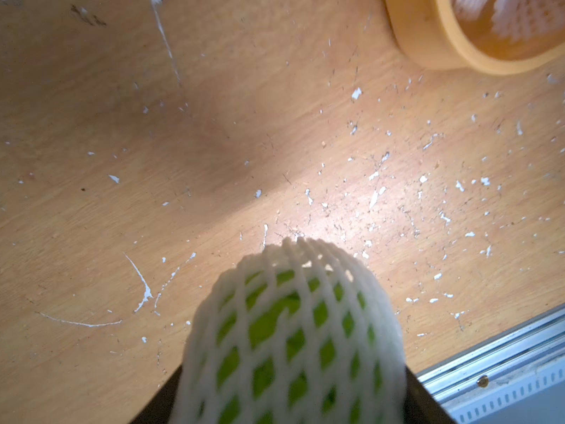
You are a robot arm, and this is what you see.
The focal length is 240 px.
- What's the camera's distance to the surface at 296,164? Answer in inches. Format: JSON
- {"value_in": 7.5}
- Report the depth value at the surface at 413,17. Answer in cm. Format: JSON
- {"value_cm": 13.6}
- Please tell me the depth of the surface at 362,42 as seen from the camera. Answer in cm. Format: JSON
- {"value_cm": 16.7}
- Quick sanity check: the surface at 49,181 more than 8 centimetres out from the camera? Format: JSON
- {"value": true}
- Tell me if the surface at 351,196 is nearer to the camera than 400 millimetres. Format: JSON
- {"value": true}
